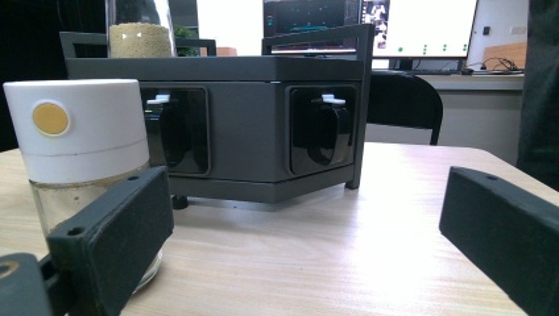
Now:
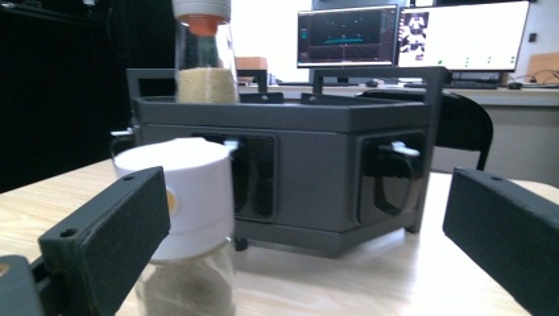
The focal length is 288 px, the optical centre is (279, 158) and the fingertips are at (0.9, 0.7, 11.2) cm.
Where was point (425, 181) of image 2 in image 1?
[359, 136]
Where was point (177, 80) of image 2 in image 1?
[108, 37]
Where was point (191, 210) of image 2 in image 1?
[90, 131]
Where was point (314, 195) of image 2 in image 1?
[247, 147]
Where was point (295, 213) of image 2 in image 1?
[231, 167]
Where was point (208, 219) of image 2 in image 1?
[113, 143]
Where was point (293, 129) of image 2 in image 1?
[223, 80]
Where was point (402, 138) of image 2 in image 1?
[333, 91]
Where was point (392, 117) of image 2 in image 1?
[320, 69]
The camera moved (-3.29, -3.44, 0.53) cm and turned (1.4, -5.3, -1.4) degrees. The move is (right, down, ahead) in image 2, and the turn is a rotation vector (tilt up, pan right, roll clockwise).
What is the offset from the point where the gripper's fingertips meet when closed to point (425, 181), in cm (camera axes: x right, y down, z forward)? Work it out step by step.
In image 1: (359, 136)
Lens distortion: small
Without the rotation = (359, 136) rotated by (-1.4, 5.3, 1.4) degrees = (389, 145)
Shift in x = 389 − 425 = -36 px
Pixels from centre = 389 − 279 = 110 px
Depth = (focal length × move right − pixels from centre × move ahead) / shift = (288 × (-3.29) − 110 × 0.53) / (-36) = (-947.52 − 58.3) / (-36) = -1005.82 / (-36) = 27.9 cm
Right of the camera = (x − centre x) × depth / focal length = (425 − 279) × 27.9 / 288 = 14.1 cm
Down from the camera = (y − centre y) × depth / focal length = (181 − 158) × 27.9 / 288 = 2.2 cm
Offset = (right, down, depth) − fingertips = (14.1, 2.2, 27.9) − (0.9, 0.7, 11.2) = (13.2, 1.5, 16.7) cm
Between the fingers? no
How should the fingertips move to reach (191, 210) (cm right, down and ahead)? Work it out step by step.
In image 1: (90, 131)
Lens distortion: small
Without the rotation = (90, 131) rotated by (-1.4, 5.3, 1.4) degrees = (127, 135)
Shift in y = 135 − 210 = -75 px
Pixels from centre = 135 − 158 = -23 px
Depth = (focal length × move down − pixels from centre × move ahead) / shift = (288 × (-3.44) − (-23) × 0.53) / (-75) = (-990.72 − (-12.19)) / (-75) = -978.53 / (-75) = 13.0 cm
Right of the camera = (x − centre x) × depth / focal length = (191 − 279) × 13.0 / 288 = -4.0 cm
Down from the camera = (y − centre y) × depth / focal length = (210 − 158) × 13.0 / 288 = 2.3 cm
Offset = (right, down, depth) − fingertips = (-4.0, 2.3, 13.0) − (0.9, 0.7, 11.2) = (-4.9, 1.6, 1.8) cm
Between the fingers? no
